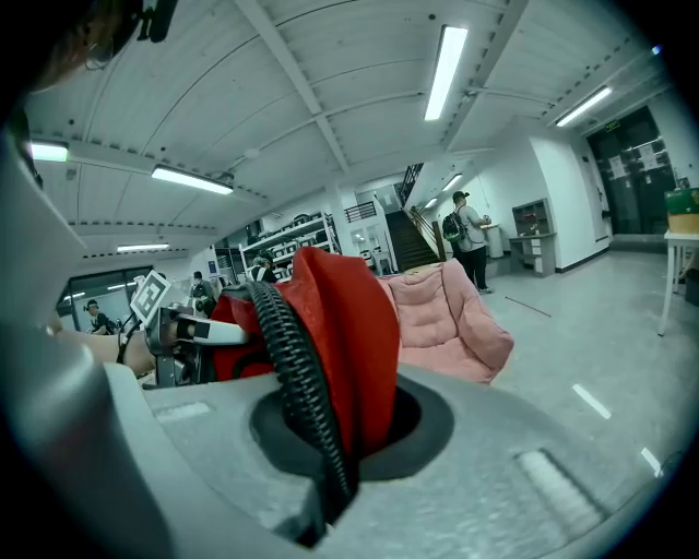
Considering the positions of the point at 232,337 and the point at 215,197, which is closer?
the point at 232,337

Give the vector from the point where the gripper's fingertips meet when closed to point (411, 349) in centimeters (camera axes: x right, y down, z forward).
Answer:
(36.1, 39.8, 82.5)

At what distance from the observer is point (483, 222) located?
7.126 feet

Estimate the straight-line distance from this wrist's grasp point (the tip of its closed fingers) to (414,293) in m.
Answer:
1.061

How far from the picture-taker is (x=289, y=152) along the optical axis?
2144 mm

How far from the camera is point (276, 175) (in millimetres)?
2643

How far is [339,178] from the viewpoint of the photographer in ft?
10.084

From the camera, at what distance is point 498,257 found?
3.158 m

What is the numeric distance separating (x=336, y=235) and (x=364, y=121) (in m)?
2.019

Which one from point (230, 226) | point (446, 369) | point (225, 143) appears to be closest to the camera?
point (446, 369)

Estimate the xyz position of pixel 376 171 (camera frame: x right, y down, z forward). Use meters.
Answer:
(0.466, -2.111, 3.015)

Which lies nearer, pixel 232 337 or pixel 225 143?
pixel 232 337

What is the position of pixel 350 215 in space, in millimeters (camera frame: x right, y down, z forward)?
(-114, -2189, 5777)

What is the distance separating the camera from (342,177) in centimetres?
306.2

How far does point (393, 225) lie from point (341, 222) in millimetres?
3377

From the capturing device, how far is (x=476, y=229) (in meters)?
2.280

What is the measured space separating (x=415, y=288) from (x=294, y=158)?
2.786m

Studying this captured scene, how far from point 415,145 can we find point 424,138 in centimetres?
25.6

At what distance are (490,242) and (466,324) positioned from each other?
12.801 feet

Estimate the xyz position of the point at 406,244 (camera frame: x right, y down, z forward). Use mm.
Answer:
(1858, -1113, 5531)

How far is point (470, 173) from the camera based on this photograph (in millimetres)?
3555

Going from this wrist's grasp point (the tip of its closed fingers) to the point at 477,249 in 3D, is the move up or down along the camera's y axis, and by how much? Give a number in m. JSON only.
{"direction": "up", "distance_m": 0.494}

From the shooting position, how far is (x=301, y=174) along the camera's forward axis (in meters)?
2.875

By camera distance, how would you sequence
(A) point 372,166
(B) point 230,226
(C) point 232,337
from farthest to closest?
(B) point 230,226, (A) point 372,166, (C) point 232,337

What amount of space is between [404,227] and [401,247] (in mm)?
946

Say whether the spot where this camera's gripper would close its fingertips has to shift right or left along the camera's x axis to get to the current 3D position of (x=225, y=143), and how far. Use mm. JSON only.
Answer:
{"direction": "left", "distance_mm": 1618}

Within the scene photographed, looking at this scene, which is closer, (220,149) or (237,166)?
(220,149)
